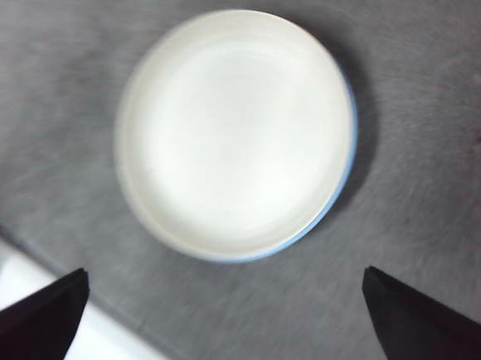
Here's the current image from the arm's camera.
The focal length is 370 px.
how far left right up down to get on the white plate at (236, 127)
0.9cm right / 0.6cm up.
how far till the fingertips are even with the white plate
21.7cm.
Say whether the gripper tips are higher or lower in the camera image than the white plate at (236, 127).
Lower.
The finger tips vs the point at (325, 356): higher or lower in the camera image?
Higher.
